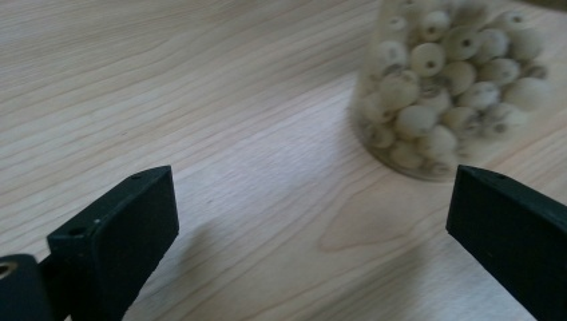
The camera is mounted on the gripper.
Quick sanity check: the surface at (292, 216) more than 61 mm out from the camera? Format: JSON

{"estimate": true}

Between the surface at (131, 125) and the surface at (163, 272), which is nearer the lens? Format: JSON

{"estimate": "surface at (163, 272)"}

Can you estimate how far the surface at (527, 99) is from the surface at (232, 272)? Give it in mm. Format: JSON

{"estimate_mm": 112}

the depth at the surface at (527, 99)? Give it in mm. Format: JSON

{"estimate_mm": 91}

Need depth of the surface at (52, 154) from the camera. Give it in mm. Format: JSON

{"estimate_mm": 120}

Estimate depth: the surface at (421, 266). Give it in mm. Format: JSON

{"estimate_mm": 103}

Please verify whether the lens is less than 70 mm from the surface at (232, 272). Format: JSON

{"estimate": false}

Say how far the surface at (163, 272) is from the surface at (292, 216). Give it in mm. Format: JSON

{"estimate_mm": 49}

